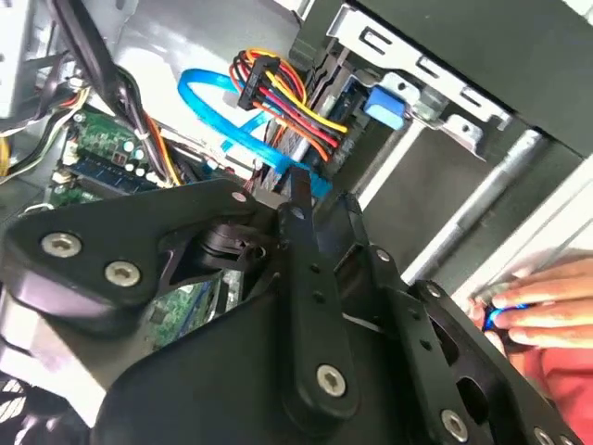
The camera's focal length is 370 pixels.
| the power connector @ (259, 79) depth | 0.16 m |
| the power connector @ (259, 79) distance from the spot at (334, 125) | 0.04 m |
| the spot at (182, 316) observed depth | 0.40 m |
| excess range of the spot at (308, 118) relative to the spot at (293, 248) | 0.07 m |
| depth of the spot at (88, 70) | 0.18 m |
